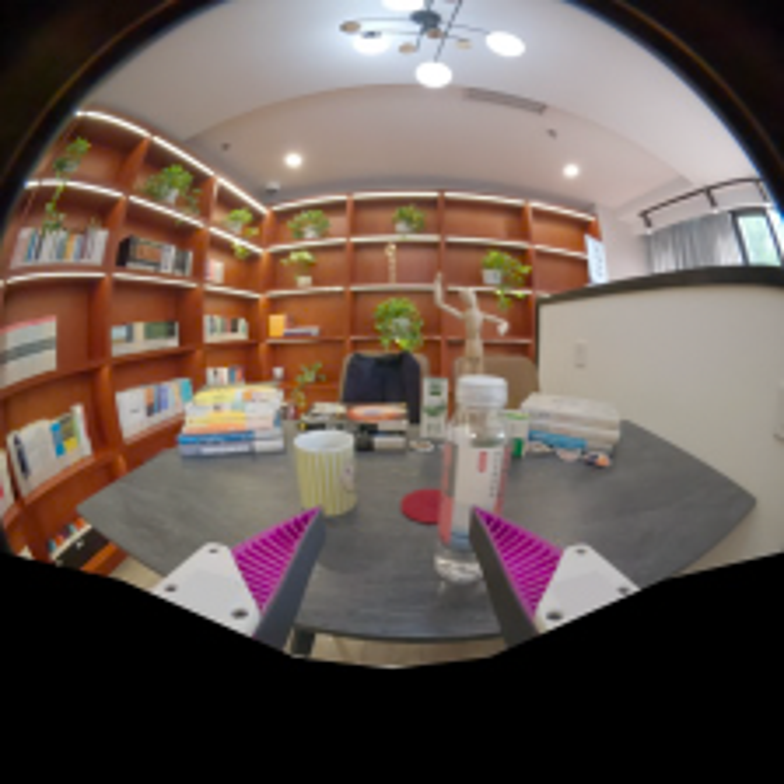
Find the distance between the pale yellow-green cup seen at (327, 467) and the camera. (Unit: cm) 35.2
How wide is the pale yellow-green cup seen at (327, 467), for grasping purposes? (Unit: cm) 7.1
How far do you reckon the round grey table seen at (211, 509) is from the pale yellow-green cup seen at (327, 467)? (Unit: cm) 19.0
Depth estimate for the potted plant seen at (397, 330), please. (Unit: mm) 2482
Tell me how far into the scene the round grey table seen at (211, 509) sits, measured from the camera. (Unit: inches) 13.7
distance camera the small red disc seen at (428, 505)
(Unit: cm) 39.4
